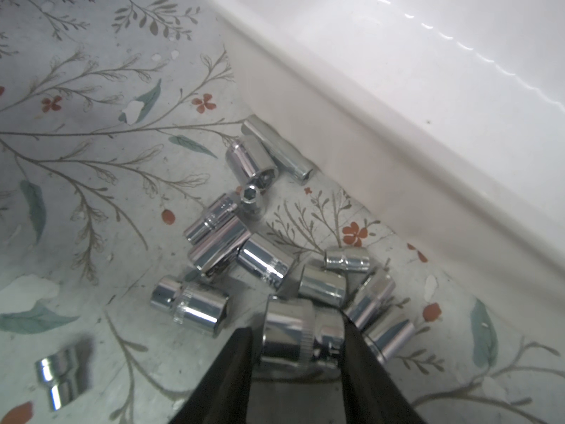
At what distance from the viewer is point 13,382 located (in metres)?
0.100

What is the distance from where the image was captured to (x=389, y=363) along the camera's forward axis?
101 mm

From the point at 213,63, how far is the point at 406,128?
14.9 centimetres

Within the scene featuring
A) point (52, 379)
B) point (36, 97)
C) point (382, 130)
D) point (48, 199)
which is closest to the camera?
point (382, 130)

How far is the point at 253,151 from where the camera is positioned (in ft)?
0.383

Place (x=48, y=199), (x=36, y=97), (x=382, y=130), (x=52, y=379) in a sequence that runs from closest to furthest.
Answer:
(x=382, y=130) → (x=52, y=379) → (x=48, y=199) → (x=36, y=97)

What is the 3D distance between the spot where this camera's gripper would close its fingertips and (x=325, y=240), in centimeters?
4.6

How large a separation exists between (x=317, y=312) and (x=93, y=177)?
0.133 metres

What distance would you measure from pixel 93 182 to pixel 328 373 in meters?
0.146

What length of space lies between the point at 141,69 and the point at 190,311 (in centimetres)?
15.0

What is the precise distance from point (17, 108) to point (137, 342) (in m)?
0.151

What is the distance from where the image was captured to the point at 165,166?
5.28 inches

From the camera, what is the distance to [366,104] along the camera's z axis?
0.211 ft

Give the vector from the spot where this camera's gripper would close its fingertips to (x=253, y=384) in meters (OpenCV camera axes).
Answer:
(-0.017, 0.017, 0.003)

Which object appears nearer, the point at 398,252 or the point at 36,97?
the point at 398,252

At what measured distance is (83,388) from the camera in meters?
0.099

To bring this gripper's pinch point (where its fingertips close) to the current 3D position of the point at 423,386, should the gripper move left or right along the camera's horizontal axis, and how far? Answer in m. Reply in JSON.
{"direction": "right", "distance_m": 0.055}

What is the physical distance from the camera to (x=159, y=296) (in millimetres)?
99

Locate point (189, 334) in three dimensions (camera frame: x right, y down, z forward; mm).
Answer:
(-40, 49, 106)

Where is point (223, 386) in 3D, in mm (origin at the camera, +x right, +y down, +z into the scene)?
(-16, 45, 67)

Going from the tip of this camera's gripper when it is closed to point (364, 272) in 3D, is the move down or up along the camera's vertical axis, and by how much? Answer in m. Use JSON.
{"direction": "up", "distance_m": 0.023}

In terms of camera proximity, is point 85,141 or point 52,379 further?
point 85,141

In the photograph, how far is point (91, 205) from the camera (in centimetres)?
12.6

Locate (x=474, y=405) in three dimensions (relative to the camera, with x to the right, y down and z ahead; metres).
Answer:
(0.080, 0.075, 0.096)

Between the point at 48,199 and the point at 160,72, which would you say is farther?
the point at 160,72

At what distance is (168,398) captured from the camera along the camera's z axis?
98 millimetres

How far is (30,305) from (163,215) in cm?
6.3
